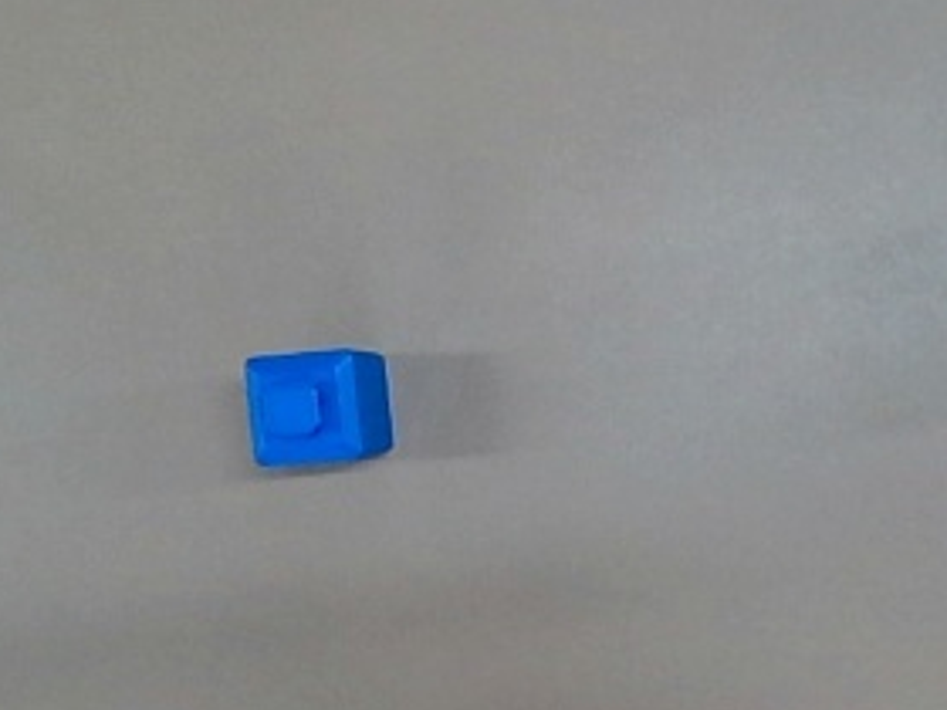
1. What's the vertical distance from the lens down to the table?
around 61.2 cm
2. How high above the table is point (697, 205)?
around 0.0 cm
